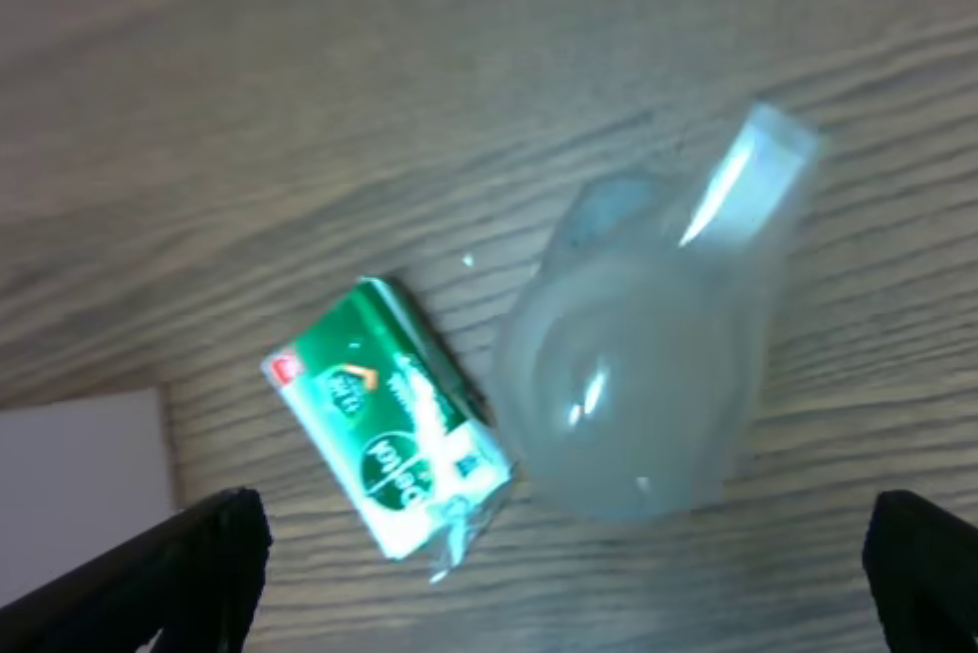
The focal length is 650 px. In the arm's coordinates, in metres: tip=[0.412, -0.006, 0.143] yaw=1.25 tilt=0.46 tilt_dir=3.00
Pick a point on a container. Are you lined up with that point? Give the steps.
Container: at (44, 514)
Where the gripper would land: (595, 391)
Gap right in the image: about -0.231 m
Gap up in the image: about -0.056 m
Image right, in the arm's axes = (cos(yaw), sin(yaw)) = (cos(1.25), sin(1.25)) = (0.315, 0.949)
Image up, in the arm's axes = (-sin(yaw), cos(yaw)) = (-0.949, 0.315)
Move = gap right * image right + gap up * image up = -0.231 * (0.315, 0.949) + (-0.056) * (-0.949, 0.315) = (-0.020, -0.237) m
Goal = tip + move = (0.412, -0.006) + (-0.020, -0.237) = (0.392, -0.243) m
Distance to move = sqrt((-0.020)^2 + (-0.237)^2) = 0.238 m
Lined up (within 0.02 m)? 0.238 >= 0.02, so no
